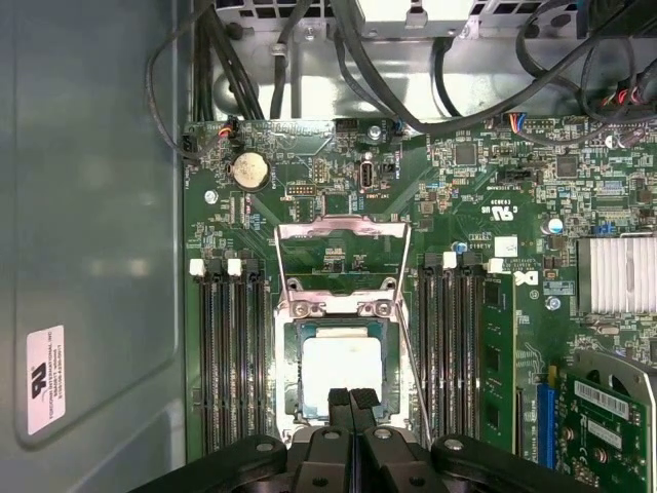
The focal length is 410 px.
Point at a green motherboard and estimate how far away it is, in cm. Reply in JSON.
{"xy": [494, 210], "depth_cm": 23.2}
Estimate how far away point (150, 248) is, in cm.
19.9
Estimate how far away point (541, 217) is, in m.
0.232
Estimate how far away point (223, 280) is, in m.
0.230
